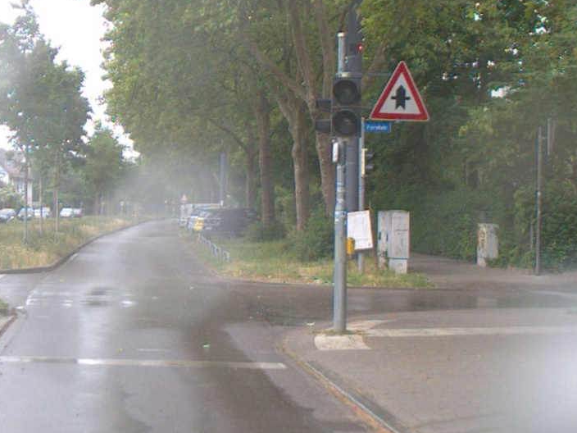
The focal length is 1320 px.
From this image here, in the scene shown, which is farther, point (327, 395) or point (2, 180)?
point (2, 180)

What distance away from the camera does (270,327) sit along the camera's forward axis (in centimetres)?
1752

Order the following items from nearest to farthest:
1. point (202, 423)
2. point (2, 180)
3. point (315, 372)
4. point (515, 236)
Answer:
point (202, 423)
point (315, 372)
point (2, 180)
point (515, 236)

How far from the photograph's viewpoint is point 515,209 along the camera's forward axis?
110 feet

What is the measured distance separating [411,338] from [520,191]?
16.8m

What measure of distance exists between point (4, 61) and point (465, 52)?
13.6 m

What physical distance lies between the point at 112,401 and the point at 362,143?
25.3 ft

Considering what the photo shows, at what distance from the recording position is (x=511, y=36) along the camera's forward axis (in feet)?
118

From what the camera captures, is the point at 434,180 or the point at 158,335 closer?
the point at 158,335

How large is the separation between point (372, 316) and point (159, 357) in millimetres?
5992

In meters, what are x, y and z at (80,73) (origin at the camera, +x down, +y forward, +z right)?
(-3.83, 36.75, -5.83)

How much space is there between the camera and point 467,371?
1274 centimetres

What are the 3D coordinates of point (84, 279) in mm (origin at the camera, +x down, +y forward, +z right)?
(1435, 31348, -4853)

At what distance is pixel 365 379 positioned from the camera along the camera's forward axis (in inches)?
487

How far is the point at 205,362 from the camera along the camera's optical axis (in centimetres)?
1358

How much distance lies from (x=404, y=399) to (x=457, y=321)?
269 inches

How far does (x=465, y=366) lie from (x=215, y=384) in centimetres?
271

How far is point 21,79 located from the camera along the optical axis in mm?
37061

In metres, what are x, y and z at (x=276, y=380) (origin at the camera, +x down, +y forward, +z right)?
(1.43, 12.18, -0.11)

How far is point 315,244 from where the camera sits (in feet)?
123

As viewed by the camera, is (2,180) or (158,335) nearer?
(158,335)

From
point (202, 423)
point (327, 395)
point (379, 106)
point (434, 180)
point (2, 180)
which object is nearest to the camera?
point (202, 423)

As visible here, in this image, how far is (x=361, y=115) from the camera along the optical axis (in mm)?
17184
